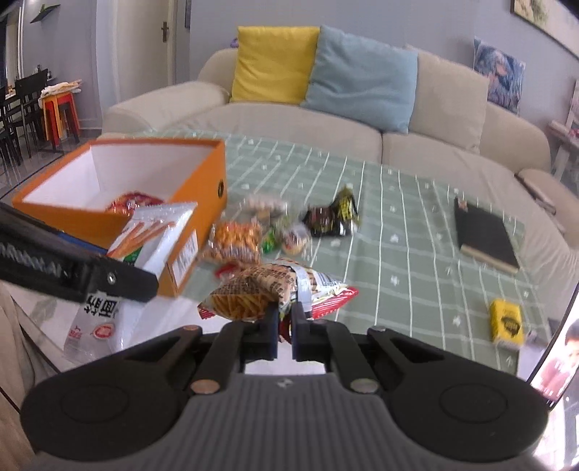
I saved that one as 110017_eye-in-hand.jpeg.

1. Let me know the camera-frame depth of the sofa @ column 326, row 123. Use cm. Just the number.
86
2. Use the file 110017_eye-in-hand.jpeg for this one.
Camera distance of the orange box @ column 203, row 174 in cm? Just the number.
33
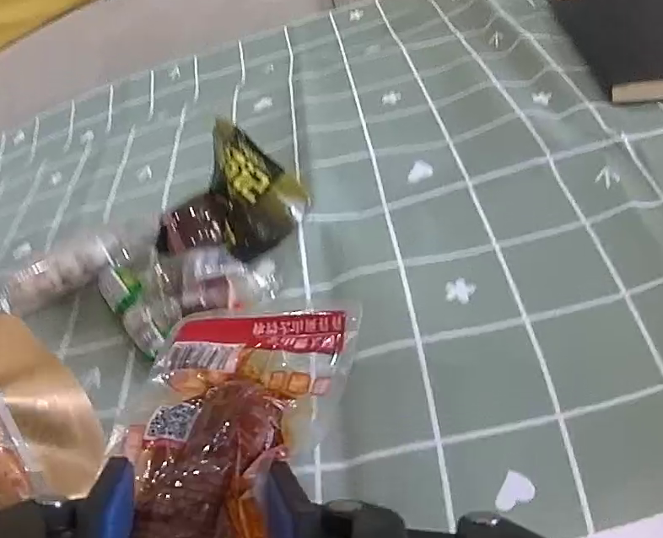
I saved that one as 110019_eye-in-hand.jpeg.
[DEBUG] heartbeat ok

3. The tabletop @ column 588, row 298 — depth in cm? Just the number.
26
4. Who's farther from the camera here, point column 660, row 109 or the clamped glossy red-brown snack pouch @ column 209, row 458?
point column 660, row 109
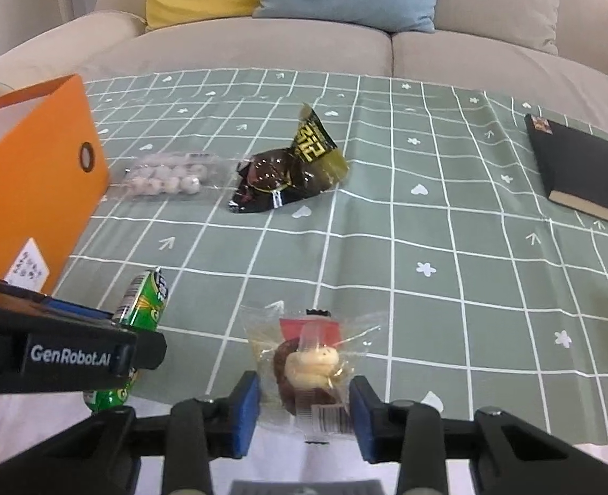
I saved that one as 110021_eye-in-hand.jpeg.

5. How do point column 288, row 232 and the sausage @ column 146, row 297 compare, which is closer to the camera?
sausage @ column 146, row 297
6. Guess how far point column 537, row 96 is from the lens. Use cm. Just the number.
55
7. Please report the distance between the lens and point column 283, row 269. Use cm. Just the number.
27
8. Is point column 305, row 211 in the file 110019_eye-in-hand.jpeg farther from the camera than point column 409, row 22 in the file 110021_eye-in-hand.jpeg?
no
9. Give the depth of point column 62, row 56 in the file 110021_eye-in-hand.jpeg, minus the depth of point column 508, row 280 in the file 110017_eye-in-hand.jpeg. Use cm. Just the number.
43
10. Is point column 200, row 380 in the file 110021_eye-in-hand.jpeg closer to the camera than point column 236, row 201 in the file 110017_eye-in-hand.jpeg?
yes
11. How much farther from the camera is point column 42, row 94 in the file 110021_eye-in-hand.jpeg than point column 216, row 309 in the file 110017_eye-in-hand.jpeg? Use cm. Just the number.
12
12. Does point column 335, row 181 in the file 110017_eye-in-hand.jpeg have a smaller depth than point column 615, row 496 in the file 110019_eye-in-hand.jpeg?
no
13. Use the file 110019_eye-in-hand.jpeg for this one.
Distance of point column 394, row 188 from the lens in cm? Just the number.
35
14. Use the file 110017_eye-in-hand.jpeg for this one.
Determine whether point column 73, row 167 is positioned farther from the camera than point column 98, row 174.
no
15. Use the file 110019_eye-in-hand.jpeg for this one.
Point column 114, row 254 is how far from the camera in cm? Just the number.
34
